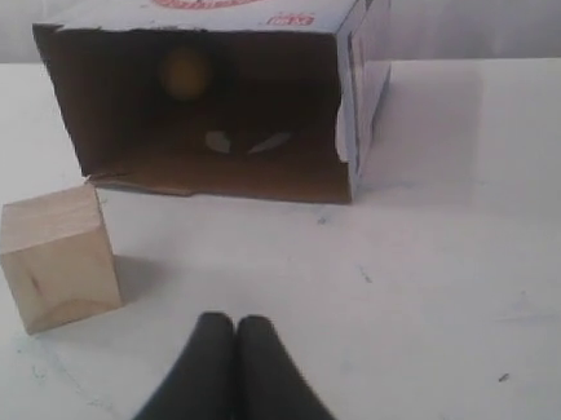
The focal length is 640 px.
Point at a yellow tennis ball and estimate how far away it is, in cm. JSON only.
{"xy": [186, 71], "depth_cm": 63.7}
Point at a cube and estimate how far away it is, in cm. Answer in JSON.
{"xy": [58, 255], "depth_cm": 38.1}
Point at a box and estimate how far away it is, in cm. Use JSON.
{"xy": [237, 1], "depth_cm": 48.9}
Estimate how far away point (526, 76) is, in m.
0.615
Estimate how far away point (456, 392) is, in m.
0.322
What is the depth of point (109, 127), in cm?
57.1
